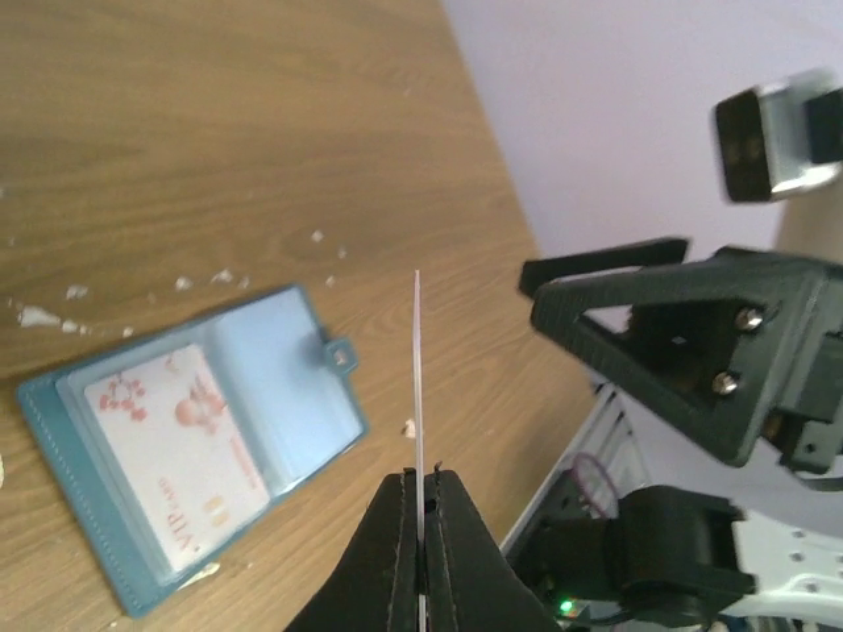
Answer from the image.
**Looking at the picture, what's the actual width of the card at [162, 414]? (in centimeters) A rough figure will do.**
5 centimeters or so.

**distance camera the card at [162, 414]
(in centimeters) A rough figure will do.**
That's 22 centimeters.

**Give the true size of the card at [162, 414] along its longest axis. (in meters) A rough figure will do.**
About 0.09 meters, I think.

